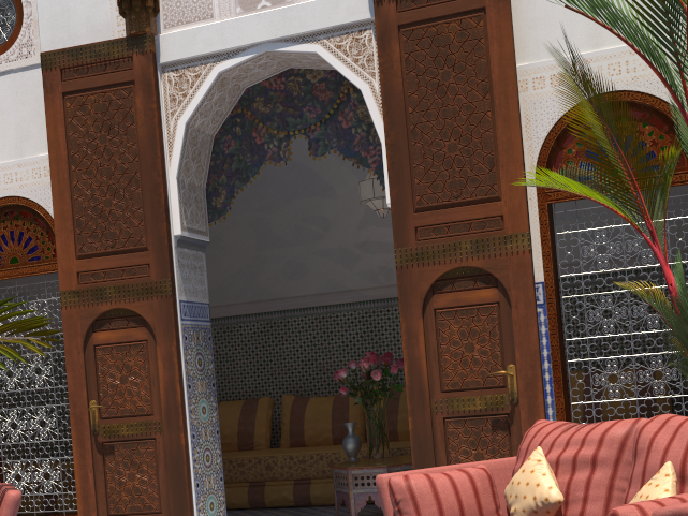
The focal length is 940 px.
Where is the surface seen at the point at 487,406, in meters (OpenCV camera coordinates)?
(0.59, 0.60, 3.78)

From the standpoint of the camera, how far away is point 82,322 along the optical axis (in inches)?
176

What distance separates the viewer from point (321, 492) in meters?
5.78

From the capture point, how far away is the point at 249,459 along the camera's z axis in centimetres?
600

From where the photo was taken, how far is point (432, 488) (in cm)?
282

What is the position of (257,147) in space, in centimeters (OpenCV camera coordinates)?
(-42, -52, 466)

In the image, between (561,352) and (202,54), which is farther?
(202,54)

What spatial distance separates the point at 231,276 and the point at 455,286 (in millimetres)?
3316

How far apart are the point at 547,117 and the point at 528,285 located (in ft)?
2.26

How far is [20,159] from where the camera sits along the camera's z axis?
4814 mm

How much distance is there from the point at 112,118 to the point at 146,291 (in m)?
0.82

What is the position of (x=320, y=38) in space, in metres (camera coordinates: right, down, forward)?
(-0.10, -0.95, 4.27)

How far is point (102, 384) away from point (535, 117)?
7.54 ft

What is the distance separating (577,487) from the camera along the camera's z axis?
2.63m

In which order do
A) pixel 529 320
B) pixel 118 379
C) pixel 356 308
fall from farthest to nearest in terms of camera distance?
pixel 356 308 → pixel 118 379 → pixel 529 320

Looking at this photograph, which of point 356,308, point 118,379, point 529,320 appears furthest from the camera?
point 356,308

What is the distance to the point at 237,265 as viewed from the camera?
22.7ft

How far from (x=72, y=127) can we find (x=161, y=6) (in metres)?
0.70

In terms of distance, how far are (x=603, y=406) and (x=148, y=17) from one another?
11.0 ft

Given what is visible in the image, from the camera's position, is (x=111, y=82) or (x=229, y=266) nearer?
(x=111, y=82)

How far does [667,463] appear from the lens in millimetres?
2243

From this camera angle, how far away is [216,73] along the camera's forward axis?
4442 millimetres

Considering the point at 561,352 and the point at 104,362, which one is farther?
the point at 104,362
